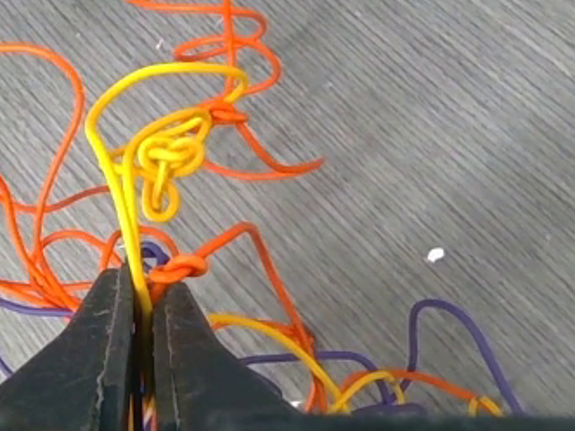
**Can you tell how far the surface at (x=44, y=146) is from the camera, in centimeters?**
~26.3 cm

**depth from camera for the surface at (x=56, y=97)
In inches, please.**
~10.4 in

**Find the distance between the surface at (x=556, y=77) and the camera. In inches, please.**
~8.9 in

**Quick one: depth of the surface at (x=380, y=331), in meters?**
~0.232 m

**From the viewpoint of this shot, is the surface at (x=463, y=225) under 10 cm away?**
No

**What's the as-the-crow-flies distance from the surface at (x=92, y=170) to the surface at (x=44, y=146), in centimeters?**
~2.3 cm

